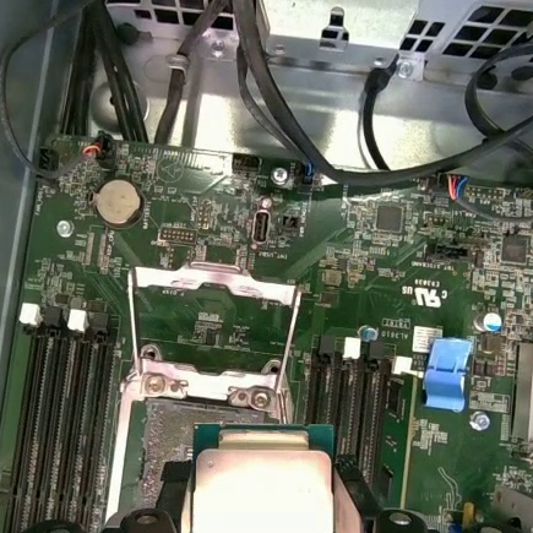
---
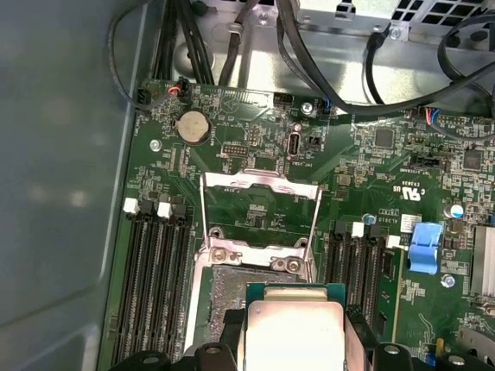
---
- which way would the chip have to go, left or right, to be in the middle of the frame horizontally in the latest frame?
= left
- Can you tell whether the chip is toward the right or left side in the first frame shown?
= right
